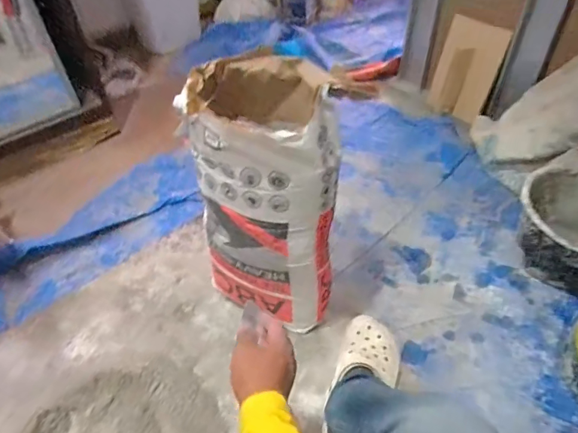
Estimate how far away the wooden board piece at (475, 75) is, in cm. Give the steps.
Endpoints: (483, 22), (452, 114)
Actual size ≈ 30.2 cm
Apparent size = √((483 - 452)² + (114 - 22)²) = 97 px
Focal length ≈ 430 px
Depth = focal length × actual size / apparent size = 430 × 30.2 / 97 = 133.9 cm
